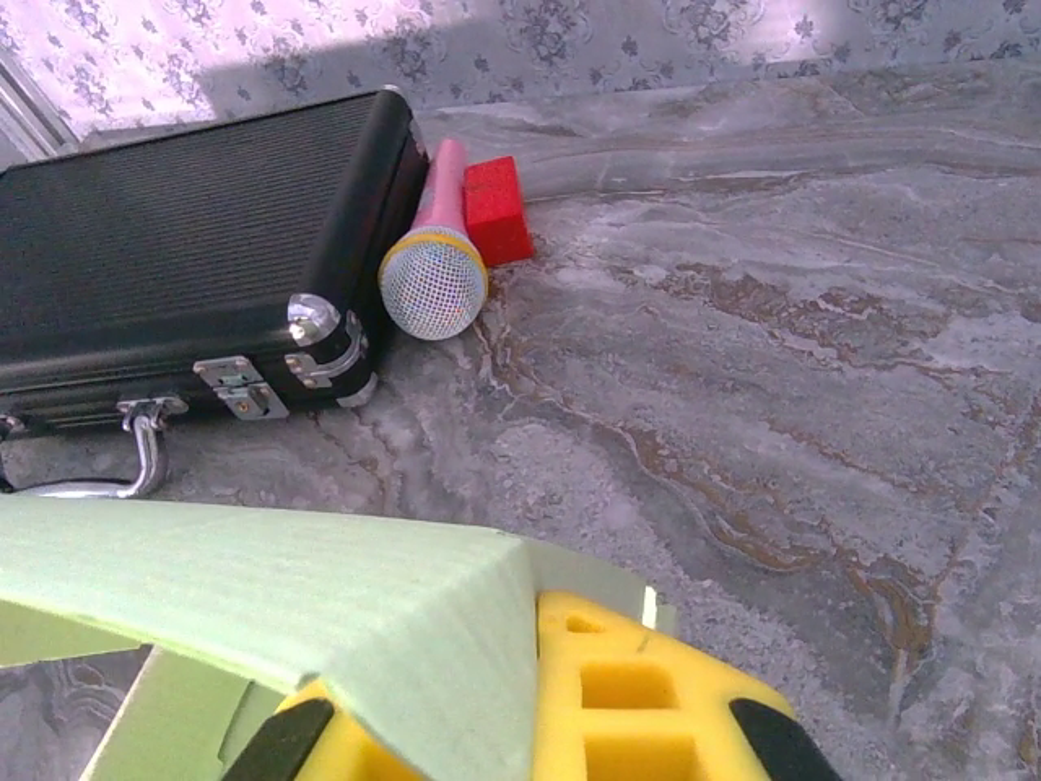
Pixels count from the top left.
Is the width of the red block above 1.3 cm? (yes/no) yes
How much distance lies between the microphone @ [431, 277] and the red block @ [496, 210], point to point (cm)? 7.0
Now determine: the microphone or the red block, which is farther from the camera? red block
